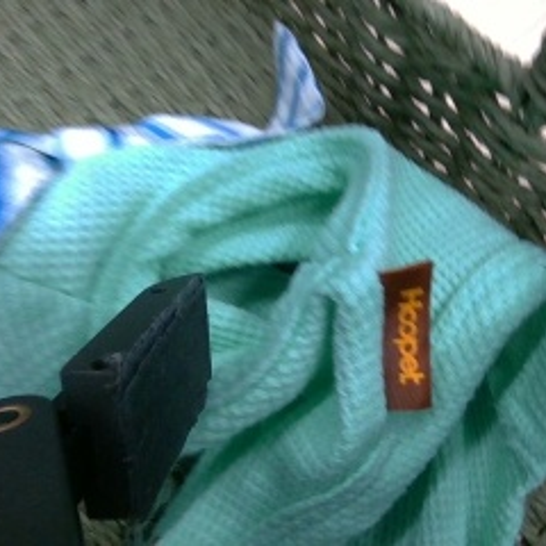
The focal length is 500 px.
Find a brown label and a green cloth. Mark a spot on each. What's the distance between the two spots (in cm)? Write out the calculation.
Brown label: pixel (406, 346), depth ~ 9.6 cm
Green cloth: pixel (326, 472), depth ~ 10.6 cm
Gap across the image ~ 3.2 cm
Depth gap = 10.6 - 9.6 = 1.0 cm
Straight-line distance = sqrt(gap across the image**2 + depth gap**2) = sqrt(3.2**2 + 1.0**2) = 3.4 cm
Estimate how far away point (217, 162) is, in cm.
12.1
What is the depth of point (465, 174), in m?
0.15
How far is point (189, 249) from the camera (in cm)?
10.0
